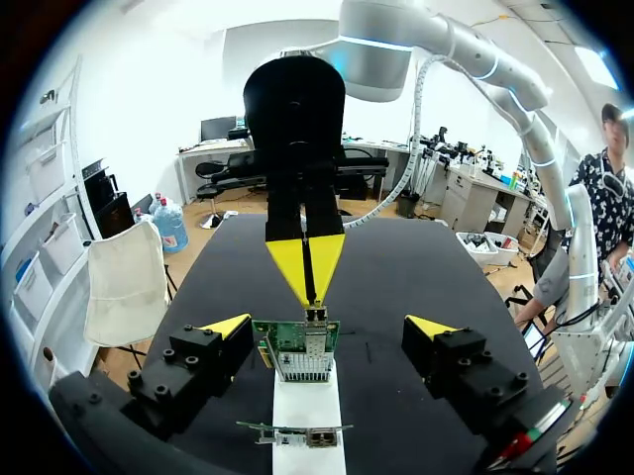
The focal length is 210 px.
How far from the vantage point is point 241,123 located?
93.08 inches

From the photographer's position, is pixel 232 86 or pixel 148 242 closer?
pixel 148 242

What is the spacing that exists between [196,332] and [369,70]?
271 mm

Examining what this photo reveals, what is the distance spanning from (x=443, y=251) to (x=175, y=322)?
61.0 centimetres

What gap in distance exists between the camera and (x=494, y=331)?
27.7 cm

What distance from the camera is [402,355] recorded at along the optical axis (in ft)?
0.86

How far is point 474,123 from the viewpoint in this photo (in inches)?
86.29

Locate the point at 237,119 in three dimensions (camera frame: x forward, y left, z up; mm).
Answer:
(2328, 1237, 1703)

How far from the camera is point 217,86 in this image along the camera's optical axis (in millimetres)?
2011

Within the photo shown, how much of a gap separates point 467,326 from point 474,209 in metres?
1.73

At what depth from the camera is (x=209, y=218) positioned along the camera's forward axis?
2066mm

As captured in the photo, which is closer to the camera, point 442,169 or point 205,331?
point 205,331

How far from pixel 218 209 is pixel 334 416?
8.222ft

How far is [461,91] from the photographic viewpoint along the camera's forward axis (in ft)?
6.42

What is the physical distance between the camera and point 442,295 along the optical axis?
361mm

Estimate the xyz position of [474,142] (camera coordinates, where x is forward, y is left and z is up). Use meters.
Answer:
(2.348, -2.275, 1.550)

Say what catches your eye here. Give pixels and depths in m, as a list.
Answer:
- network card [297,348]: 0.158 m

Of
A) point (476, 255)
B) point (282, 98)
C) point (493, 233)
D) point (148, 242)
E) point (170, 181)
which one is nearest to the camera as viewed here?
point (282, 98)
